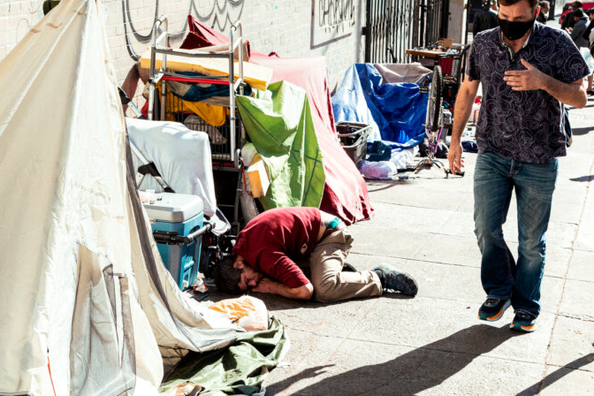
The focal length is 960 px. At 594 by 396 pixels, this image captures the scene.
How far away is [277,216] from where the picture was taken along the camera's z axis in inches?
247

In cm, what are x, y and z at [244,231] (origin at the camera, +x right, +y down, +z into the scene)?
(-35, 22, 633)

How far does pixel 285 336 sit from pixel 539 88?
2.03 meters

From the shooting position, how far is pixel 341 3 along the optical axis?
13.4 metres

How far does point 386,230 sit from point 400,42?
9.34 metres

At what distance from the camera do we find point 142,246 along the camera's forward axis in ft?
15.6

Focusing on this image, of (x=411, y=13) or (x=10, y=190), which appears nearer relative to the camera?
(x=10, y=190)

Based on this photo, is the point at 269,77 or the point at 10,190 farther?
the point at 269,77

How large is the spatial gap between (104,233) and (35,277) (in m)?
0.43

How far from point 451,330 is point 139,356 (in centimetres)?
231

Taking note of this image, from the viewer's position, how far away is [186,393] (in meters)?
4.67

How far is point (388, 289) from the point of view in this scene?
6558mm

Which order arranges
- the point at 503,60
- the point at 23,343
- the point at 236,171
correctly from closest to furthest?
the point at 23,343 → the point at 503,60 → the point at 236,171

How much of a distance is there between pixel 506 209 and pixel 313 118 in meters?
3.00

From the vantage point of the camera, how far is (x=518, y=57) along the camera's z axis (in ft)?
18.1

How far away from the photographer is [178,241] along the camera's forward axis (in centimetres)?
610

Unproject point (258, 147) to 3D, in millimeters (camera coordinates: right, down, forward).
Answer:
(-305, -402, 7595)

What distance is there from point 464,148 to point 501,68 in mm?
6089

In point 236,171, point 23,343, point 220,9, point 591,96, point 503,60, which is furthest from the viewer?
point 591,96

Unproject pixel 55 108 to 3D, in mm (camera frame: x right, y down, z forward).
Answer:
(-1041, -386, 4094)

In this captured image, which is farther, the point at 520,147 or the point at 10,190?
the point at 520,147

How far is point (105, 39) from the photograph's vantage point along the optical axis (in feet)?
14.4

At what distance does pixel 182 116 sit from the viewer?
762 centimetres
